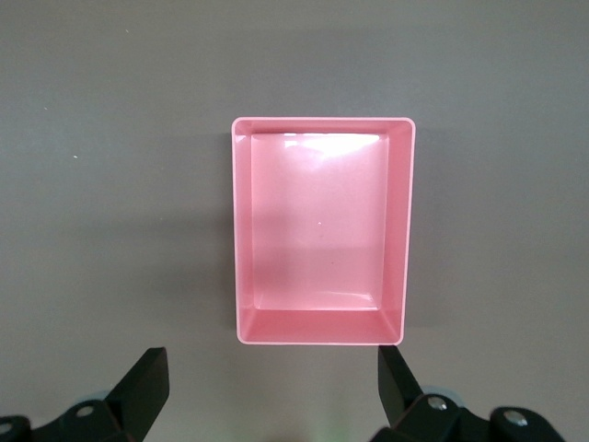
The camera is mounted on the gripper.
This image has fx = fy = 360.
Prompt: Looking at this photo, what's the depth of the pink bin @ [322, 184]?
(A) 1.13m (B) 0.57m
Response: (B)

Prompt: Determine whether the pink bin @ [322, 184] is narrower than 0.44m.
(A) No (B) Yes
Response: (B)

